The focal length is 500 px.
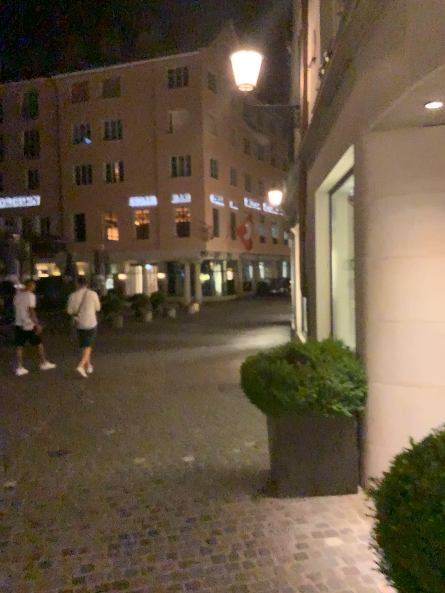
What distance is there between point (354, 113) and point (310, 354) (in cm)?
180

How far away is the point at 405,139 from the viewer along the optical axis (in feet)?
11.6

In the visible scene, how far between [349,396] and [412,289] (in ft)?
2.94

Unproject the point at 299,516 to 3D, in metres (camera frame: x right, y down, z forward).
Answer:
(0.52, 1.52, 3.36)

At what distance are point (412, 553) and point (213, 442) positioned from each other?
3.75 metres

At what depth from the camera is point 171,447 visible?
4.88m

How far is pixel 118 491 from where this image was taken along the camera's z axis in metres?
3.93

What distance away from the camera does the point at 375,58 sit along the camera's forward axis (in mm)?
3150

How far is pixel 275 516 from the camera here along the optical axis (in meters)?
3.38

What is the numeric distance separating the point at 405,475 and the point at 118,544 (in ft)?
7.59

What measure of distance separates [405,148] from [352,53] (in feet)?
2.67

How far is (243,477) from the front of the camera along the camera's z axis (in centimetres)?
406

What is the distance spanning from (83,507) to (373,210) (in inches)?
119

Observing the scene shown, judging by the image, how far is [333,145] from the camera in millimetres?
4496

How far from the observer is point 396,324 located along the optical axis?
3.62 meters

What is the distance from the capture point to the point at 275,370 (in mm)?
3713

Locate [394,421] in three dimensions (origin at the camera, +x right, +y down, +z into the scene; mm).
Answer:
(1258, 960, 3646)

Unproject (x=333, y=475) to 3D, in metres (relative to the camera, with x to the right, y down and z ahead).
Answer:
(0.84, 1.38, 3.73)
